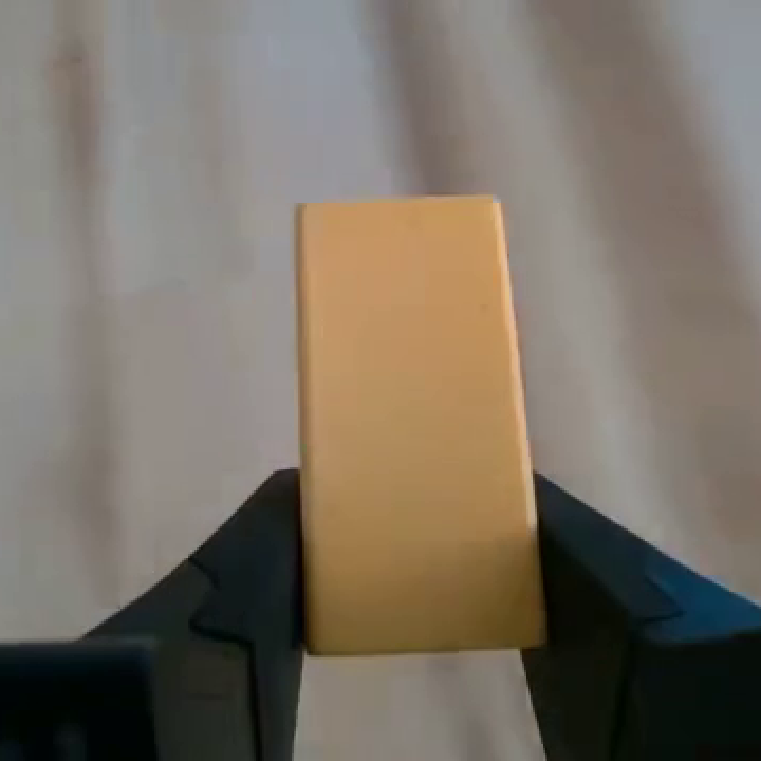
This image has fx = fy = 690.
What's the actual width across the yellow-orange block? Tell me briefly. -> Maybe 0.028 m.
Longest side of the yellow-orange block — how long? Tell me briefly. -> Somewhere around 0.058 m.
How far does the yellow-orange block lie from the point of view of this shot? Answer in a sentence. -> It's 0.084 m away.
